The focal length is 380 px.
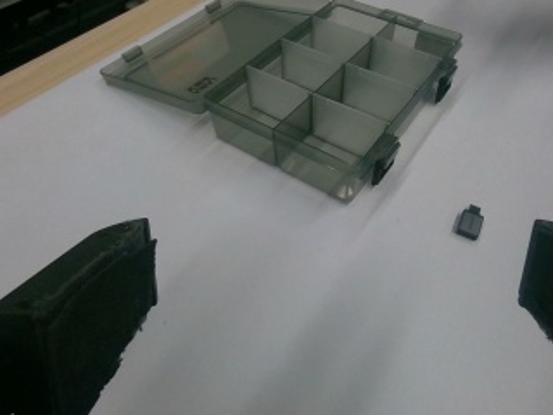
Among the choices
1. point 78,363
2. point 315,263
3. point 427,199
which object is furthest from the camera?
point 427,199

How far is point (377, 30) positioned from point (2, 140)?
0.349m

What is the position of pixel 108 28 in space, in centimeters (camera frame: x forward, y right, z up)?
(46.9, -20.4, 21.7)

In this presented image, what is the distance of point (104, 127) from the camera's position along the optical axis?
0.330m

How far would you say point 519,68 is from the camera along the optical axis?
35.3cm

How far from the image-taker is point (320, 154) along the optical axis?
0.789 feet

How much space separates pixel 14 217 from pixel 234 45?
250mm

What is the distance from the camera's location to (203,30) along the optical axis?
40.9 cm

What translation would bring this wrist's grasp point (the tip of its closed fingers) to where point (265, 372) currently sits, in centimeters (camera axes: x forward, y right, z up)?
(9.5, -2.4, -8.4)

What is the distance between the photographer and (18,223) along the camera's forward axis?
0.277 m

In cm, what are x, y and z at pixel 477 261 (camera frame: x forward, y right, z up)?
(23.6, 13.2, -3.6)

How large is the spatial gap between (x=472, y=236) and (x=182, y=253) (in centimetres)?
19.4

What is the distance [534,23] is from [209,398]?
493mm

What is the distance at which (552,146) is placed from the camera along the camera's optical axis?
0.292 metres

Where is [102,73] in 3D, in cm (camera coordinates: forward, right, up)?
(35.7, -15.9, 12.3)

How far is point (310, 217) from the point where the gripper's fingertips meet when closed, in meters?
0.152

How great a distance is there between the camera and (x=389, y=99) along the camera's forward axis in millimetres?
295

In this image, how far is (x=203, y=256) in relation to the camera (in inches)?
9.89

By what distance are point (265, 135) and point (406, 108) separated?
4.12 inches

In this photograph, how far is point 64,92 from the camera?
0.361 metres

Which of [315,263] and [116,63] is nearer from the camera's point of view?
[315,263]

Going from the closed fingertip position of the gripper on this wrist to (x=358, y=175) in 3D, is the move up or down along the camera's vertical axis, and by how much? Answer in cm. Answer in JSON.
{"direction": "up", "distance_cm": 2.8}

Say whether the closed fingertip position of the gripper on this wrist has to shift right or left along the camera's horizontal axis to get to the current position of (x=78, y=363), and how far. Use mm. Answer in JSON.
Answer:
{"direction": "left", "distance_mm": 50}

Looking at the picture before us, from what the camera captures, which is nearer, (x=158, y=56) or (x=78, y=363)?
(x=78, y=363)

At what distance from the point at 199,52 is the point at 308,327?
29.5 cm

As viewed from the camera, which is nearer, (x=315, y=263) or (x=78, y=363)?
(x=78, y=363)

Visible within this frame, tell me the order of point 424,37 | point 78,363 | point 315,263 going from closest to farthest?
point 78,363
point 315,263
point 424,37
